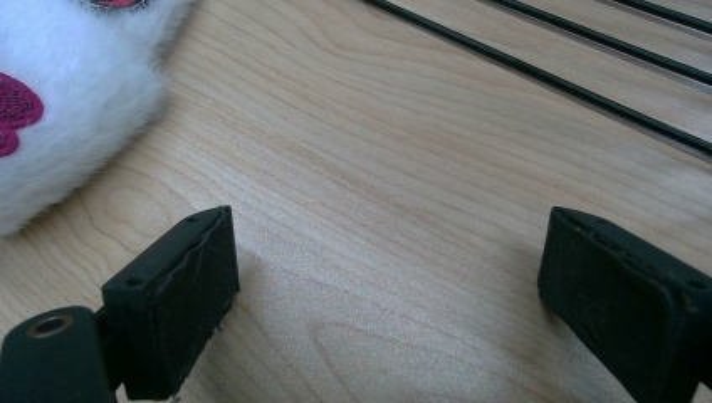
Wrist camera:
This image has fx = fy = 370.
Measured from the camera, the farther of the point at <78, 284> and the point at <168, 130> is the point at <168, 130>.
Looking at the point at <262, 287> and the point at <521, 52>, what sits nearer the lens is the point at <262, 287>.
The point at <287, 123> lies at roughly 5.1 inches from the camera.
The point at <617, 86> has a depth from the camera of 5.3 inches.
The point at <392, 222> is at a depth of 4.3 inches.
